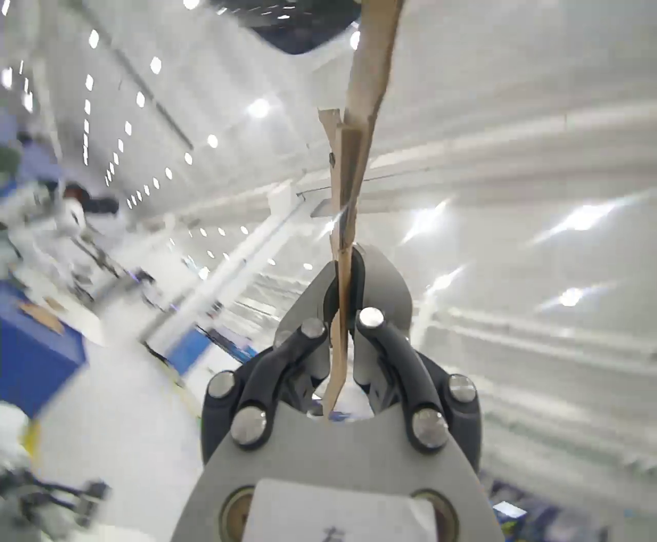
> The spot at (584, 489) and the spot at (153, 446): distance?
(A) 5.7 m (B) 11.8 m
(A)
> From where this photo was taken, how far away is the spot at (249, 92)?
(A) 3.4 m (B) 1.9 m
(A)
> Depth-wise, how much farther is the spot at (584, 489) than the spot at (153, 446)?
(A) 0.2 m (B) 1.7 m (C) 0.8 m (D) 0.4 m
(C)
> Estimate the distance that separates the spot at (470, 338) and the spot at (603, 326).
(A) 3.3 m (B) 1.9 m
(B)
